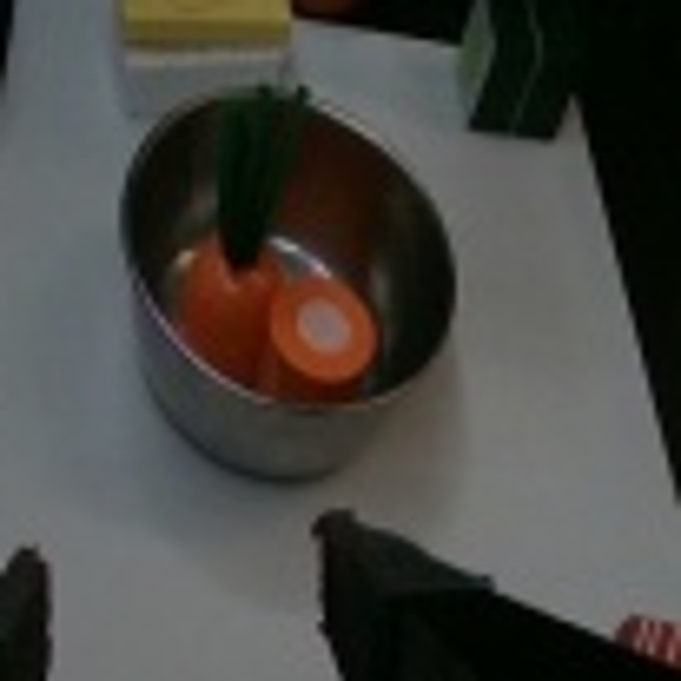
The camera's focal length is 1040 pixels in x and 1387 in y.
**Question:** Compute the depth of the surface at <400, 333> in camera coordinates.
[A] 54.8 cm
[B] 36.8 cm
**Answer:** [B] 36.8 cm

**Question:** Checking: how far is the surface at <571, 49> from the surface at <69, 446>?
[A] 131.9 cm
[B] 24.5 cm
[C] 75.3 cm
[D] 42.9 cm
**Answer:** [B] 24.5 cm

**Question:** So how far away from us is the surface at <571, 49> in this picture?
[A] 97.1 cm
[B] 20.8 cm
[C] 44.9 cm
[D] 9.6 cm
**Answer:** [C] 44.9 cm

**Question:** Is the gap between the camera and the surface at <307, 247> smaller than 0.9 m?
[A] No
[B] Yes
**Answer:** [B] Yes

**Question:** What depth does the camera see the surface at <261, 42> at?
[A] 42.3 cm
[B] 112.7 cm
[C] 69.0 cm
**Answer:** [A] 42.3 cm

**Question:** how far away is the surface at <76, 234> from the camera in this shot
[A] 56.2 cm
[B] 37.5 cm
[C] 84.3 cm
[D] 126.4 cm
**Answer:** [B] 37.5 cm

